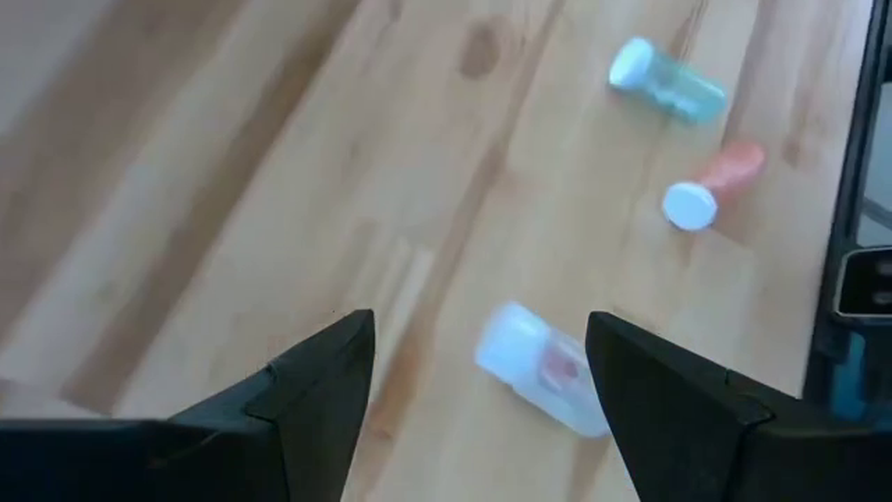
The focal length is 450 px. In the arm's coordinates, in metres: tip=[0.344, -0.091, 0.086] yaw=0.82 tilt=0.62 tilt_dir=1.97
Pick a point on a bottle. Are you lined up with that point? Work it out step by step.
Bottle: at (648, 74)
Where the gripper would land, going straight down: (410, 342)
Offset right in the image ≈ 0.124 m
Offset up in the image ≈ 0.142 m
Image right, in the arm's axes = (cos(yaw), sin(yaw)) = (cos(0.82), sin(0.82)) = (0.682, 0.731)
Image up, in the arm's axes = (-sin(yaw), cos(yaw)) = (-0.731, 0.682)
Move = offset right * image right + offset up * image up = 0.124 * (0.682, 0.731) + 0.142 * (-0.731, 0.682) = (-0.019, 0.187) m
Target = tip + move = (0.344, -0.091) + (-0.019, 0.187) = (0.325, 0.096) m
Distance to move = sqrt((-0.019)^2 + 0.187^2) = 0.188 m
Lined up (within 0.02 m)? 0.188 >= 0.02, so no
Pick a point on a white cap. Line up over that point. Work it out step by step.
White cap: at (689, 201)
Where the gripper would land, going straight down: (410, 342)
Offset right in the image ≈ 0.145 m
Offset up in the image ≈ 0.072 m
Image right, in the arm's axes = (cos(yaw), sin(yaw)) = (cos(0.82), sin(0.82)) = (0.682, 0.731)
Image up, in the arm's axes = (-sin(yaw), cos(yaw)) = (-0.731, 0.682)
Move = offset right * image right + offset up * image up = 0.145 * (0.682, 0.731) + 0.072 * (-0.731, 0.682) = (0.046, 0.155) m
Target = tip + move = (0.344, -0.091) + (0.046, 0.155) = (0.390, 0.064) m
Distance to move = sqrt(0.046^2 + 0.155^2) = 0.162 m
Lined up to begin with (within 0.02 m)? 0.162 >= 0.02, so no
